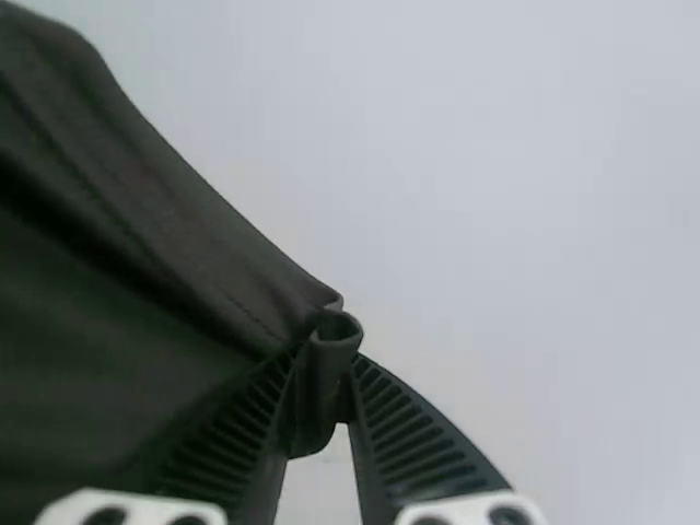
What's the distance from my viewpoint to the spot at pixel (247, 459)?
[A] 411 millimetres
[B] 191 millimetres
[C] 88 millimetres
C

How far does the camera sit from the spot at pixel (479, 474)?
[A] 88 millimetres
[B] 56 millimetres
A

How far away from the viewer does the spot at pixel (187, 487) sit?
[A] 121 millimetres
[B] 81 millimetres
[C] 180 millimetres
B

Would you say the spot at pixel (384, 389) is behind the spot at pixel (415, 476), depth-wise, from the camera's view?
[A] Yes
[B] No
A

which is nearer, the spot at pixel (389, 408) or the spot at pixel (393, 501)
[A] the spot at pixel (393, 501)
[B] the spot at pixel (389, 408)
A

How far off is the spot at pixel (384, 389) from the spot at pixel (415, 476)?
26 millimetres

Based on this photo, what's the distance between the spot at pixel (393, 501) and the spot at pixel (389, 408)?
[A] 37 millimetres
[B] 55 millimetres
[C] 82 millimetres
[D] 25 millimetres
D

